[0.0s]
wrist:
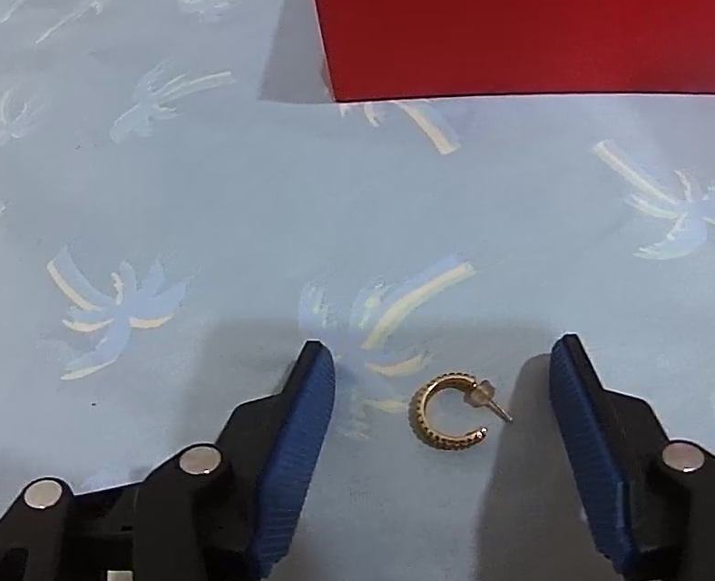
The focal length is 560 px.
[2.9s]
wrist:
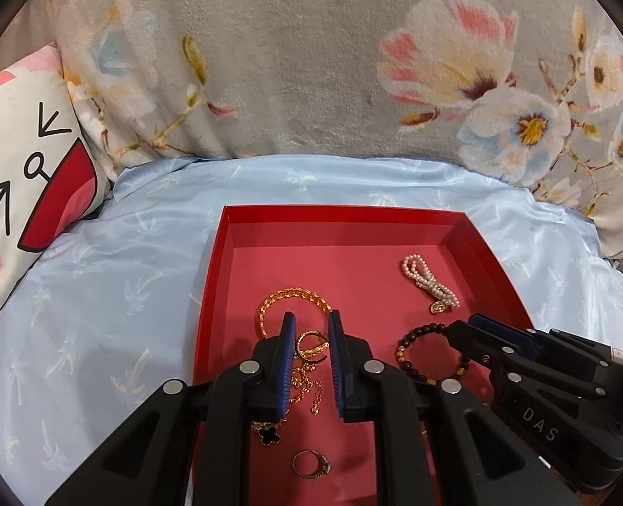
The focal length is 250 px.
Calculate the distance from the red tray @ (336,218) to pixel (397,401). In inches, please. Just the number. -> 7.1
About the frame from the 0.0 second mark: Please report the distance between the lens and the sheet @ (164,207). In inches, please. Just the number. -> 6.6
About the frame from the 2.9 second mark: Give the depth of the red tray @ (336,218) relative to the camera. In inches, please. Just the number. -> 8.9
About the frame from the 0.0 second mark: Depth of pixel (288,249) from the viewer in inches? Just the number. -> 6.1
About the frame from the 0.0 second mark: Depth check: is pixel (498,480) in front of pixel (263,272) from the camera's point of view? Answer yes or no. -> yes
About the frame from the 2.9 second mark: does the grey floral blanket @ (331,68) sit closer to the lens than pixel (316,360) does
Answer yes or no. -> no
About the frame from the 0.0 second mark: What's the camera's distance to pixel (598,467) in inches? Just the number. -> 3.2
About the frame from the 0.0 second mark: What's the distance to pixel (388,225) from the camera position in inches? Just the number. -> 6.1
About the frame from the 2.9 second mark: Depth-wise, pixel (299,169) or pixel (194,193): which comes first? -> pixel (194,193)
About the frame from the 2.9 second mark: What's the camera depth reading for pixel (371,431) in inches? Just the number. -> 5.3
